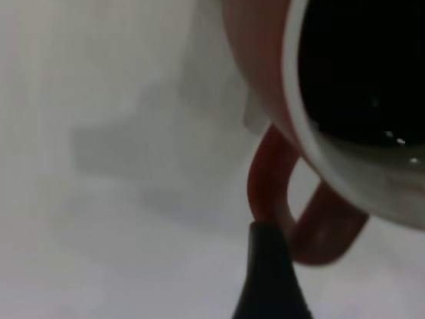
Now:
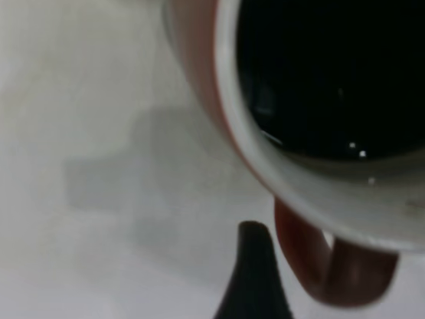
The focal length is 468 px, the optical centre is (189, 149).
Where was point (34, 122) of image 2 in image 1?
out of view
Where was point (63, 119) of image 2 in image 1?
out of view
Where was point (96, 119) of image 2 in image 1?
out of view
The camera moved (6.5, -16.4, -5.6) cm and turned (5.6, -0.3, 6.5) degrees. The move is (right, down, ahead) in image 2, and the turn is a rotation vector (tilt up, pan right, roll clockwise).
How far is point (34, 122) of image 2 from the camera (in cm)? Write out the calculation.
Match in image 1: out of view, so can't triangulate
Depth ~ 18.9 cm
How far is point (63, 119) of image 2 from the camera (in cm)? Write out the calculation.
Match in image 1: out of view, so can't triangulate
Depth ~ 18.7 cm
